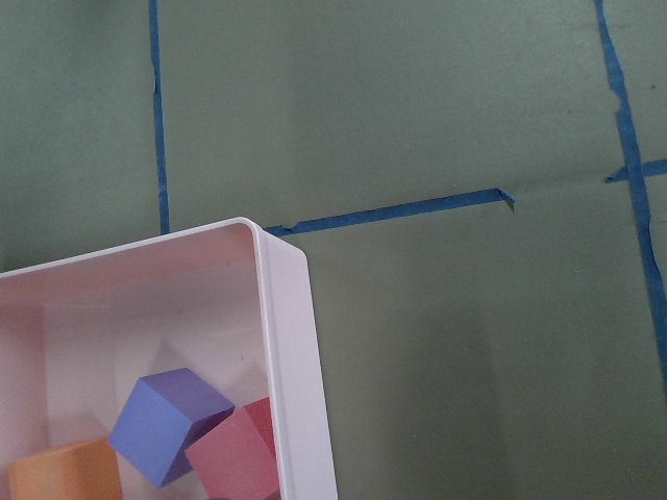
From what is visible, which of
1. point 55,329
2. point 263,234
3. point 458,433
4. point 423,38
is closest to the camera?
point 263,234

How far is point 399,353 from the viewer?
37.8 centimetres

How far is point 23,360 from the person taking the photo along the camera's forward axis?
0.480m

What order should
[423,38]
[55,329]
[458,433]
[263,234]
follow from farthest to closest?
[55,329] > [423,38] > [458,433] > [263,234]

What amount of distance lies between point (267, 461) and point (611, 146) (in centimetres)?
33.0

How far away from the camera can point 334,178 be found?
1.352 feet

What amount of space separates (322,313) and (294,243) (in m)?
0.065

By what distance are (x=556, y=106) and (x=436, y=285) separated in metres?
0.160

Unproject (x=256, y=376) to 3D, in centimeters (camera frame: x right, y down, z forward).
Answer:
(-6.7, 11.0, 41.5)

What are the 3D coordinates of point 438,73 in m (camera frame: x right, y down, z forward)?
(0.084, -0.142, 0.391)

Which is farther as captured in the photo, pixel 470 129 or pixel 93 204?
pixel 93 204

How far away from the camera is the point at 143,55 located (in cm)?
49.8

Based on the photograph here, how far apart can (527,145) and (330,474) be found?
29.3 centimetres

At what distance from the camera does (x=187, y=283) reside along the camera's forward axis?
44.9 centimetres

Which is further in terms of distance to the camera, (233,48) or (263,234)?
(233,48)

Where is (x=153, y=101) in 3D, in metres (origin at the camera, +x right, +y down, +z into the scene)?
(-0.183, -0.149, 0.487)

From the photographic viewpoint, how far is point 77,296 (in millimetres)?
492

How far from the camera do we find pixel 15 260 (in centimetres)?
52.9

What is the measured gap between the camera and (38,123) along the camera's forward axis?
21.27 inches

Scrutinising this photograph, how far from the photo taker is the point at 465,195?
1.226 feet

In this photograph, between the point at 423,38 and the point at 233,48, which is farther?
the point at 233,48

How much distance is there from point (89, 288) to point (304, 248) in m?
0.229

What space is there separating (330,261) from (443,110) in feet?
0.501
